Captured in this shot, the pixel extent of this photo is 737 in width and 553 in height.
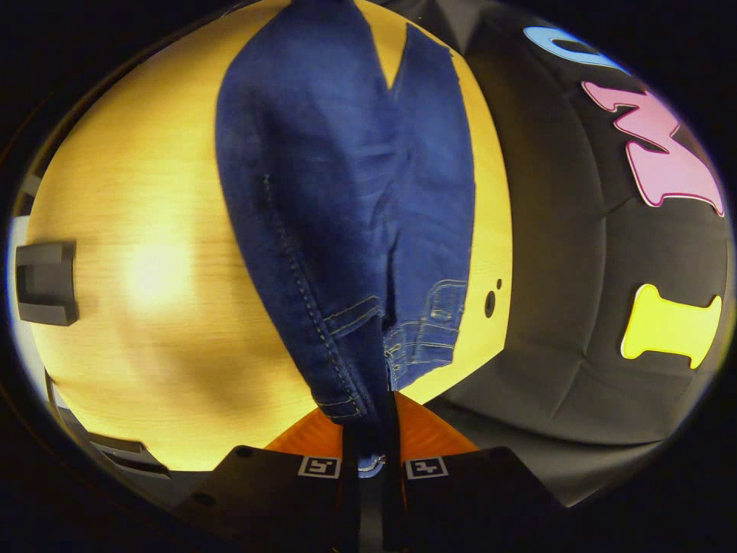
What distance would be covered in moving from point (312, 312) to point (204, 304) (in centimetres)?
7.2

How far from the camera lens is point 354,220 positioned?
179mm

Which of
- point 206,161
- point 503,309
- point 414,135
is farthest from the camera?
point 503,309

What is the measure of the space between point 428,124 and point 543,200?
11.97 inches

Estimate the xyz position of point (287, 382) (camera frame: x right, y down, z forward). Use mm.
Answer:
(-64, 94, 170)

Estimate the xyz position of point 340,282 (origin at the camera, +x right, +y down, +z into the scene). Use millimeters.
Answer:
(-18, 4, 158)

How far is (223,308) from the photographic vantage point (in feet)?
0.455

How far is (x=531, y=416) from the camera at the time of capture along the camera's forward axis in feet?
1.352

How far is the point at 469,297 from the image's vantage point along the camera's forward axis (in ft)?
1.158

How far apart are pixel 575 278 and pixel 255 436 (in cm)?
54.7

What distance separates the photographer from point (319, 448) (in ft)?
0.235

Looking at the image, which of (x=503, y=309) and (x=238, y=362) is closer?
(x=238, y=362)

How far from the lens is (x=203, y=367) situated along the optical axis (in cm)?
12.8

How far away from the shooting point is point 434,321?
0.272m

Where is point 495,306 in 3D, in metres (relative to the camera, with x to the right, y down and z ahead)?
(0.249, 0.064, 0.433)

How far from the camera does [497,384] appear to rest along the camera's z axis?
20.25 inches

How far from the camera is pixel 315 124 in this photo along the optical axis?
14.6 centimetres

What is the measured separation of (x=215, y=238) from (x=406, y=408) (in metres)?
0.159

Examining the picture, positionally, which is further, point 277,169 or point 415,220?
point 415,220

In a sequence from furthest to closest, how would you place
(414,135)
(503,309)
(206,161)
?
1. (503,309)
2. (414,135)
3. (206,161)

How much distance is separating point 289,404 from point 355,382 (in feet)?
0.312

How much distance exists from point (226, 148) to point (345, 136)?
92mm

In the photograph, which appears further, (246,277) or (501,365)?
(501,365)
